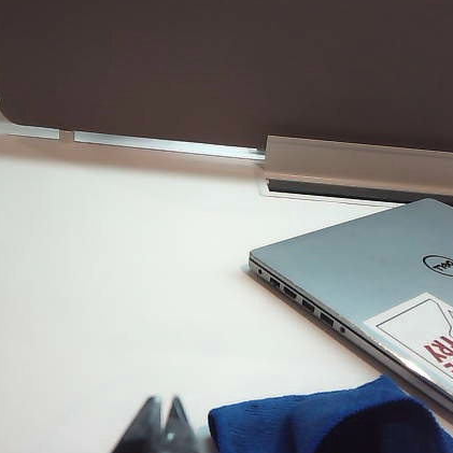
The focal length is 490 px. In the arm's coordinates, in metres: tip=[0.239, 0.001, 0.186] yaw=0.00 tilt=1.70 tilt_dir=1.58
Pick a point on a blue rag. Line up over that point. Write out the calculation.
Blue rag: at (370, 429)
Spot straight below the gripper: below the image
Offset right in the image: about 0.101 m
Offset up in the image: about 0.123 m
Image right, in the arm's axes = (cos(yaw), sin(yaw)) = (cos(0.00), sin(0.00)) = (1.000, 0.000)
Image up, in the arm's axes = (-sin(yaw), cos(yaw)) = (0.000, 1.000)
Move = offset right * image right + offset up * image up = 0.101 * (1.000, 0.000) + 0.123 * (0.000, 1.000) = (0.101, 0.123) m
New position = tip + move = (0.239, 0.001) + (0.101, 0.123) = (0.340, 0.124) m
Length of the move = sqrt(0.101^2 + 0.123^2) = 0.159 m
Lined up before moving (within 0.02 m)? 0.159 >= 0.02, so no
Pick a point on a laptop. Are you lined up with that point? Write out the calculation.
Laptop: at (430, 286)
Spot straight below the gripper: below the image
Offset right in the image: about 0.217 m
Offset up in the image: about 0.317 m
Image right, in the arm's axes = (cos(yaw), sin(yaw)) = (cos(0.00), sin(0.00)) = (1.000, 0.000)
Image up, in the arm's axes = (-sin(yaw), cos(yaw)) = (0.000, 1.000)
Move = offset right * image right + offset up * image up = 0.217 * (1.000, 0.000) + 0.317 * (0.000, 1.000) = (0.217, 0.317) m
New position = tip + move = (0.239, 0.001) + (0.217, 0.317) = (0.456, 0.318) m
Length of the move = sqrt(0.217^2 + 0.317^2) = 0.384 m
Lined up (within 0.02 m)? 0.384 >= 0.02, so no
